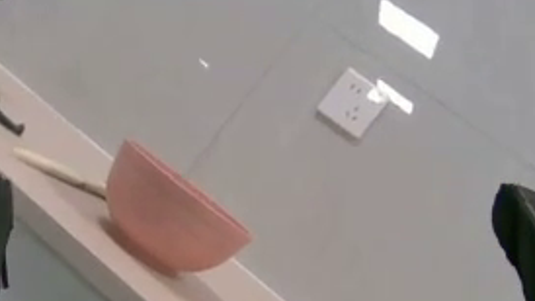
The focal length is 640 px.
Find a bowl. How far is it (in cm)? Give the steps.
Pixel: (170, 225)
Opposite edges: (109, 176), (218, 263)
Size in the image = √((218 - 109)² + (263 - 176)²) = 139 px
Actual size ≈ 12.1 cm
Depth = focal length × actual size / size in the image = 640 × 12.1 / 139 = 55.7 cm
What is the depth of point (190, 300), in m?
0.568
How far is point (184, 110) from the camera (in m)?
1.076
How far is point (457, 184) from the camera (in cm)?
95.9
